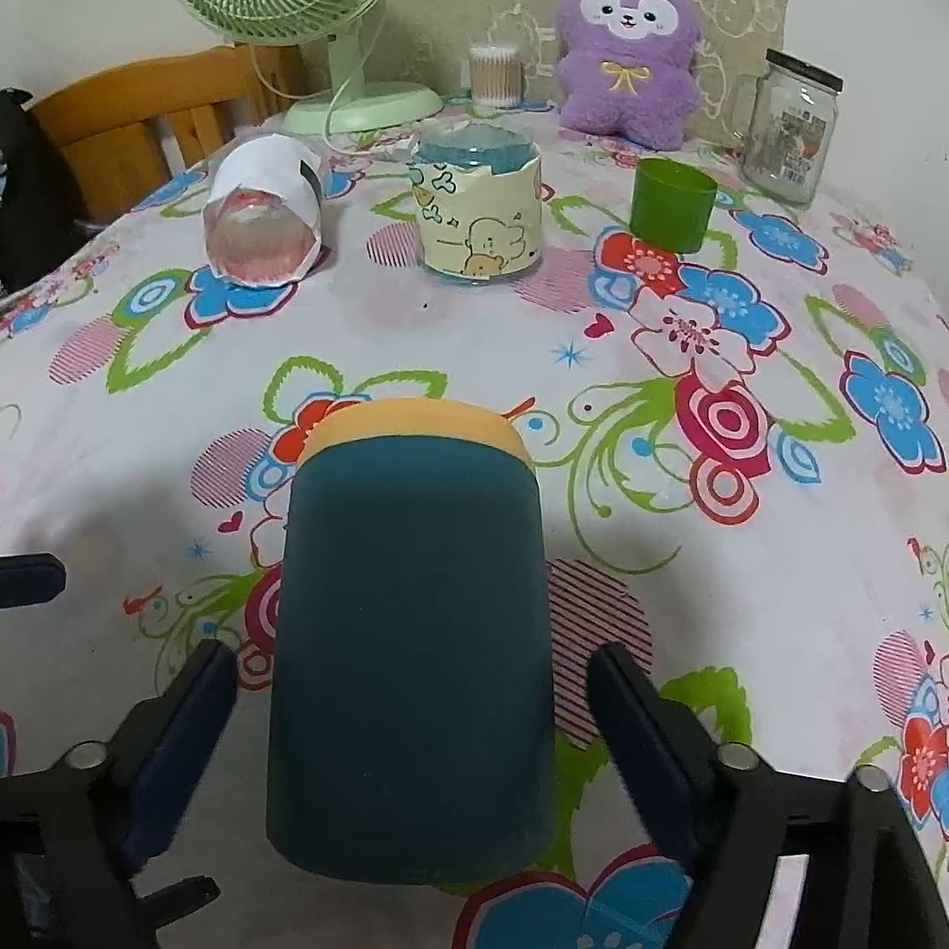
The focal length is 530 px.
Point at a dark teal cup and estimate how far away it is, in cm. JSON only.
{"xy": [409, 660], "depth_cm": 9.4}
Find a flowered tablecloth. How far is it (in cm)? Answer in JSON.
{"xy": [797, 609], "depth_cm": 14.2}
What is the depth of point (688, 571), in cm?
15.5
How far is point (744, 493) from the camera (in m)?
0.17
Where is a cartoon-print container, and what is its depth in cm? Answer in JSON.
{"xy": [478, 210], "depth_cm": 20.3}
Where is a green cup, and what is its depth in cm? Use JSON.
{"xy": [670, 206], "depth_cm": 23.6}
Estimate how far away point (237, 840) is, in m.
0.12
